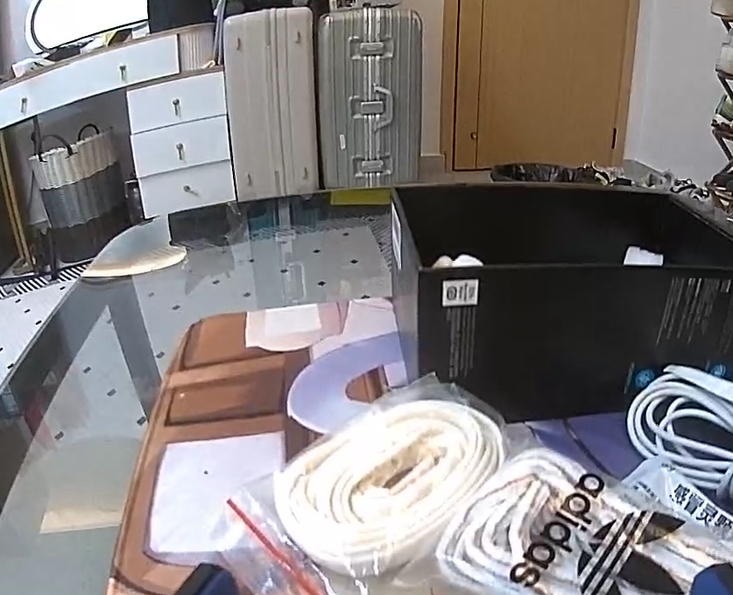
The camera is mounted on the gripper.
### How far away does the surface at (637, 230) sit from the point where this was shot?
30.6 cm

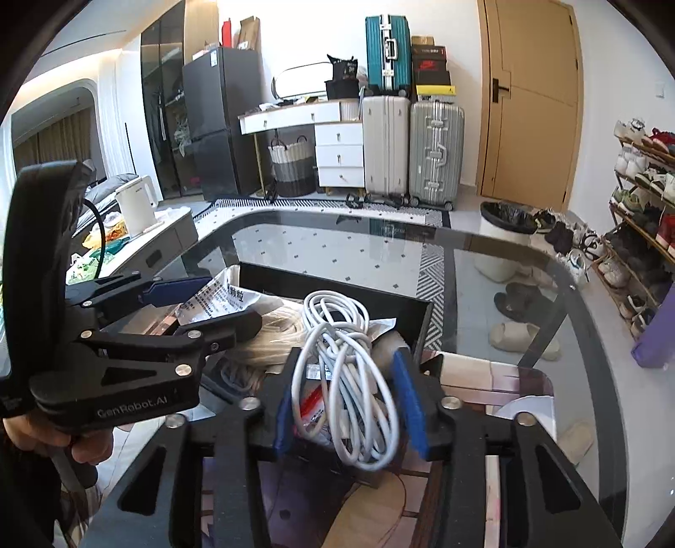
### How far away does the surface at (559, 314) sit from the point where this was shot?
26.6 cm

